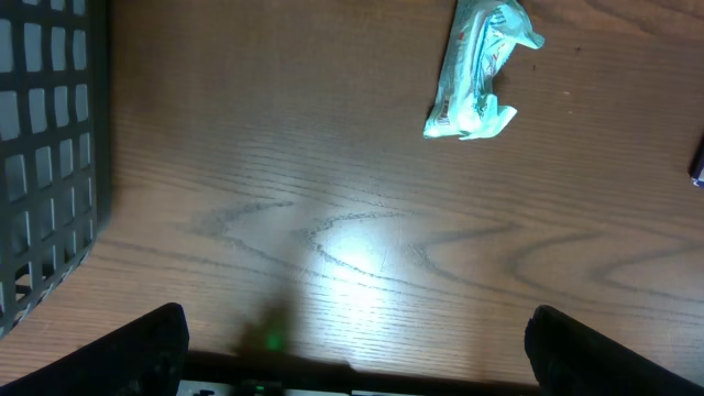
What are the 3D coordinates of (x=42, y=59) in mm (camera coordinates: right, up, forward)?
(-188, 83, 212)

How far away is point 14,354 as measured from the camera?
0.399 metres

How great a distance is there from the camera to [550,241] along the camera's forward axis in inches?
14.01

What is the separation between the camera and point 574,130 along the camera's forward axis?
12.54 inches

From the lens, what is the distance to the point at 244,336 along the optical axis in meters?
0.392

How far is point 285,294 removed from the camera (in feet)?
1.226

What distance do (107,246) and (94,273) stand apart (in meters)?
0.037

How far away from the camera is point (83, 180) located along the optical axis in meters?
0.275

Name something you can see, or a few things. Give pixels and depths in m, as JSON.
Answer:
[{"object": "basket", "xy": [44, 143], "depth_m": 0.225}]

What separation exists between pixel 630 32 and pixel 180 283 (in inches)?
18.60

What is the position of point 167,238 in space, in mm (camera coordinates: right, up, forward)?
(-186, -39, 352)

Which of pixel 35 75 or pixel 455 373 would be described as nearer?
pixel 35 75

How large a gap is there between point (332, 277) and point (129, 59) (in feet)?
0.879

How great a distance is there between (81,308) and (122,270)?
0.072 m

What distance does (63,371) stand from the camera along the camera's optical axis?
61mm

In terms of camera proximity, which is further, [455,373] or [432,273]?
[455,373]

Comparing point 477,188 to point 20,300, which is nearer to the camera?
point 20,300

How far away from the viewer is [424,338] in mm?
395
